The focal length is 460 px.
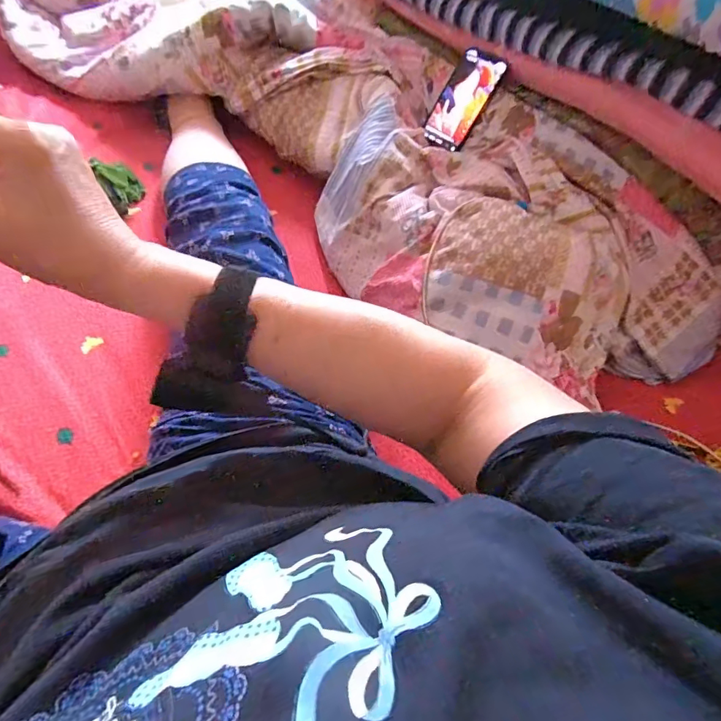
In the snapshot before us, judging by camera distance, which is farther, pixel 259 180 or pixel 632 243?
pixel 259 180

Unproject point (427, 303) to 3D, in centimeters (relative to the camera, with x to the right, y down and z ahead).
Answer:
(7.8, -6.7, 54.2)

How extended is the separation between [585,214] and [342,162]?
32.8 centimetres

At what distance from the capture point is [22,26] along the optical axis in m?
0.81

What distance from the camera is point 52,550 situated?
277 mm

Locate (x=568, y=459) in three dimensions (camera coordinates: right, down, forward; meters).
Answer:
(0.095, 0.045, 0.209)

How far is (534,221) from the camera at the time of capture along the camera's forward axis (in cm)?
51.5

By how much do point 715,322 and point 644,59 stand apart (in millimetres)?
316

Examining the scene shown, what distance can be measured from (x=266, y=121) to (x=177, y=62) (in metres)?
0.16

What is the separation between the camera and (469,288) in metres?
0.52

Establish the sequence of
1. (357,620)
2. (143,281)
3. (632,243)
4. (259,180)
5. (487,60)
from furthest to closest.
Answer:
(259,180) > (487,60) > (632,243) > (143,281) > (357,620)

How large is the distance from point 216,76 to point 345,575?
31.38 inches

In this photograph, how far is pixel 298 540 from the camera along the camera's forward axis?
0.711ft

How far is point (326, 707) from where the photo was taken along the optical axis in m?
0.13

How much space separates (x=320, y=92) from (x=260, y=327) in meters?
0.56

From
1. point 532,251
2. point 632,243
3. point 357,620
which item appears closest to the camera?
point 357,620

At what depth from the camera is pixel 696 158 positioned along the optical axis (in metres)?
0.53

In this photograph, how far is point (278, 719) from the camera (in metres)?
0.13

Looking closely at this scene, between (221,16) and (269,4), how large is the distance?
0.239ft

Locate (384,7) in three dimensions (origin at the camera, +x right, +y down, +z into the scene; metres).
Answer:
(0.036, -0.541, 0.707)

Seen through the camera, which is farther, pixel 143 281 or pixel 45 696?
pixel 143 281

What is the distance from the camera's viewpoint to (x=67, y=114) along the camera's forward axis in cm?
78.8

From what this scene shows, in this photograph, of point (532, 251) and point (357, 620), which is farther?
point (532, 251)
